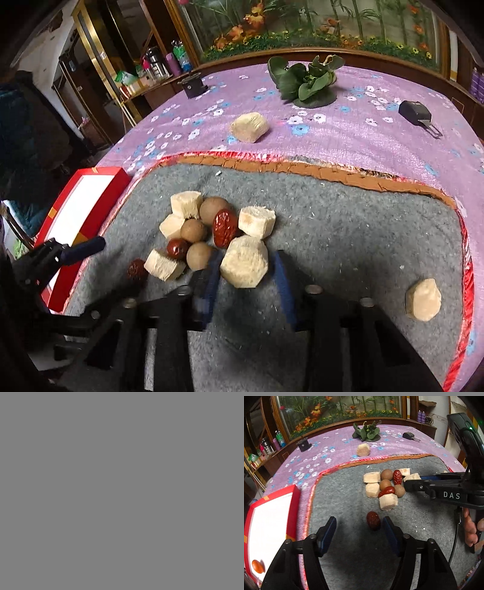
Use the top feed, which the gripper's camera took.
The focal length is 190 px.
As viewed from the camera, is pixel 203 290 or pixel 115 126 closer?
pixel 203 290

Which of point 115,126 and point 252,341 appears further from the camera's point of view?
point 115,126

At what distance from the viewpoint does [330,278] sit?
10.8cm

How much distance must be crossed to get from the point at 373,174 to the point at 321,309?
12.9 centimetres

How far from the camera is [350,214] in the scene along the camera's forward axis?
12.8cm

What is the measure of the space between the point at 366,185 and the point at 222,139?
19.4 centimetres

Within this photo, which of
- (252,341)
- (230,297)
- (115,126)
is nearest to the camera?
(252,341)

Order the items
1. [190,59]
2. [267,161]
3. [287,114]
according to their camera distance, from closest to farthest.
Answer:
[267,161] → [287,114] → [190,59]

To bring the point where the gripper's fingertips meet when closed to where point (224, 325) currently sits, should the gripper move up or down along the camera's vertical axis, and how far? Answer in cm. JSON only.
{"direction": "down", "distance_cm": 4.3}

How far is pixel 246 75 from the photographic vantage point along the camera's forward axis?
45.9cm

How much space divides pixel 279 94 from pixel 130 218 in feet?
1.080

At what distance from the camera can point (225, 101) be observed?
0.345 m

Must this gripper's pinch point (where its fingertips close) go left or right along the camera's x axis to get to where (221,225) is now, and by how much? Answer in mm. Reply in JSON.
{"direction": "left", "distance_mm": 19}

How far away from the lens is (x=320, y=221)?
0.438ft

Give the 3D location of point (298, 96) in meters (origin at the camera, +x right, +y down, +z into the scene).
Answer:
(0.086, -0.186, 0.263)

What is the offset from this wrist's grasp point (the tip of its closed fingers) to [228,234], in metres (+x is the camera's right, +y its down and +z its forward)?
(-0.014, -0.018, 0.001)

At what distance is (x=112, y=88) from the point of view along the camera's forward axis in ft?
4.627

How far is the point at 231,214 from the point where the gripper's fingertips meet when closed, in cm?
3.4

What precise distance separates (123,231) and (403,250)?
0.275 m

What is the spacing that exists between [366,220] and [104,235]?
11.27 inches

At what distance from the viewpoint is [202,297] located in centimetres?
7.5

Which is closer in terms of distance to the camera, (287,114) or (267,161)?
(267,161)

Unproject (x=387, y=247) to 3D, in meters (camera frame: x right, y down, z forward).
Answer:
(0.102, 0.029, 0.104)

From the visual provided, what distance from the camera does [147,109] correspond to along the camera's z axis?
1.782 m

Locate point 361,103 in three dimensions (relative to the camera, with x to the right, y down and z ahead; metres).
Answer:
(0.191, -0.175, 0.231)

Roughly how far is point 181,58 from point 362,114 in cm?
149.7

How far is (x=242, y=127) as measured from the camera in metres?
0.207
